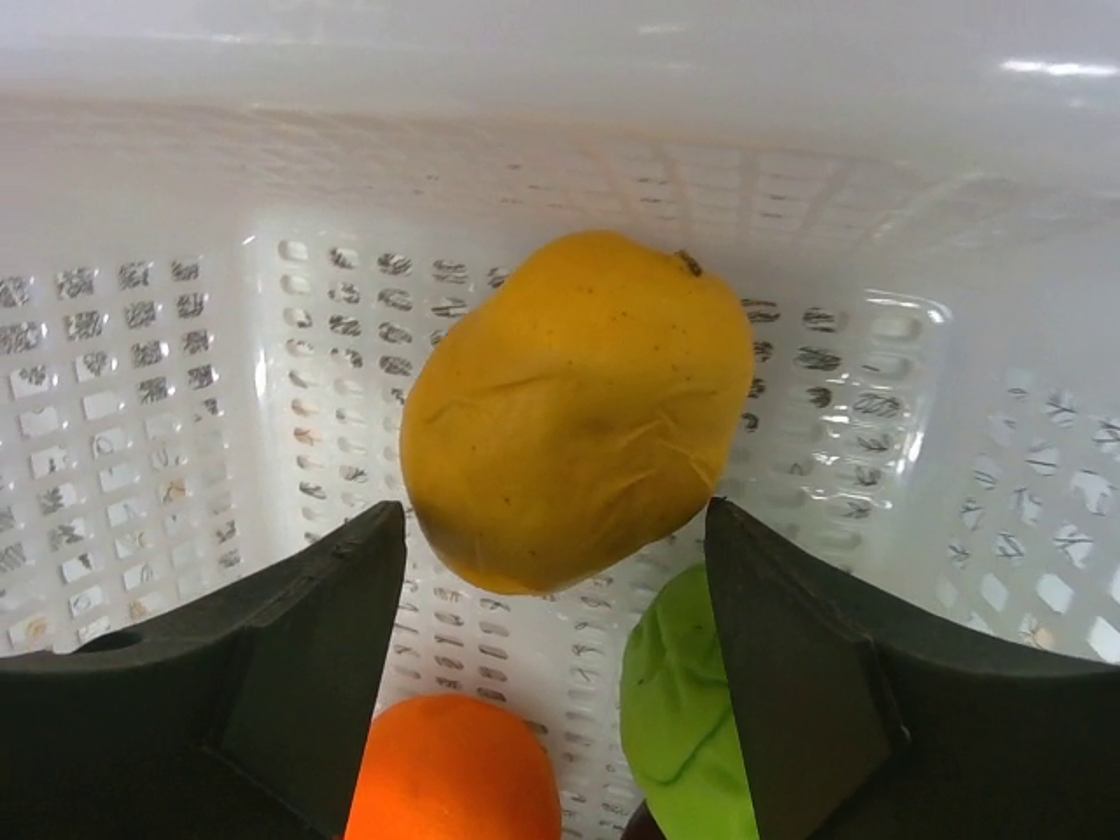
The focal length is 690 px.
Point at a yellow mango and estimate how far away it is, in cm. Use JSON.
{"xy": [569, 427], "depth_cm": 12.6}
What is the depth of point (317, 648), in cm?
9.6
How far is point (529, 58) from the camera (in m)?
0.06
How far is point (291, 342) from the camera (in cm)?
20.5
